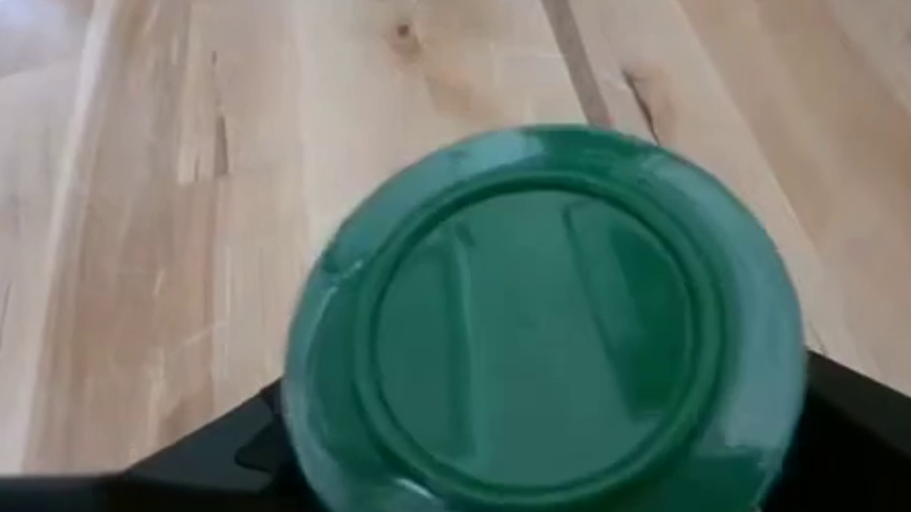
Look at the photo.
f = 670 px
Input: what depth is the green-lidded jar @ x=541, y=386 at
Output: About 6.6 cm.
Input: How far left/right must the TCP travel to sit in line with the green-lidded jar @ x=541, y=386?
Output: 0.7 cm left.
